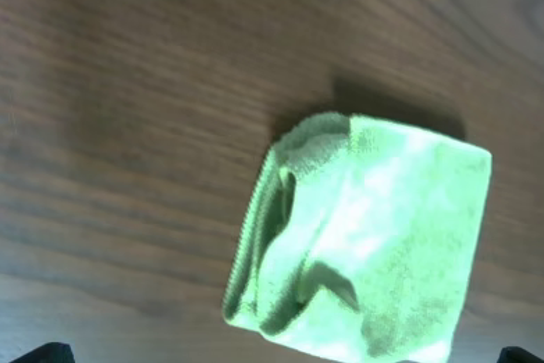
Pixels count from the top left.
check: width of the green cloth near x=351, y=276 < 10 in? yes
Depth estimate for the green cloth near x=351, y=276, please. 26.1 cm
